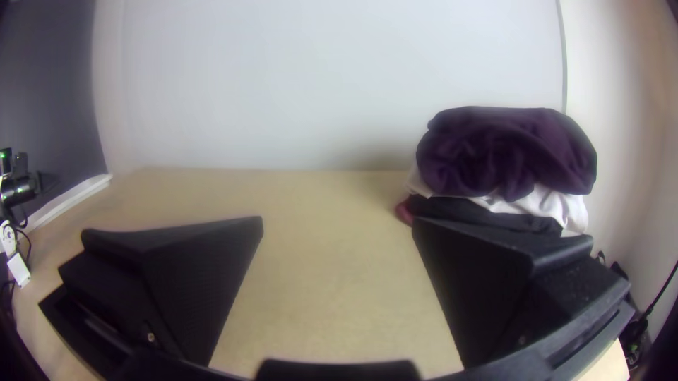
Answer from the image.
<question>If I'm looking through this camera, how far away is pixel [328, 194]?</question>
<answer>47.9 cm</answer>
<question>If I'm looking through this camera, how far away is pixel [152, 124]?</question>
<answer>82.7 cm</answer>
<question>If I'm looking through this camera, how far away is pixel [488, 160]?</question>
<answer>26.2 cm</answer>
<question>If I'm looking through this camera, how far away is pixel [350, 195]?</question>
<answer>46.8 cm</answer>
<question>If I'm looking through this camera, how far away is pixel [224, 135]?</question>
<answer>76.2 cm</answer>
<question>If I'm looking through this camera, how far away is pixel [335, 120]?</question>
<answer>67.5 cm</answer>
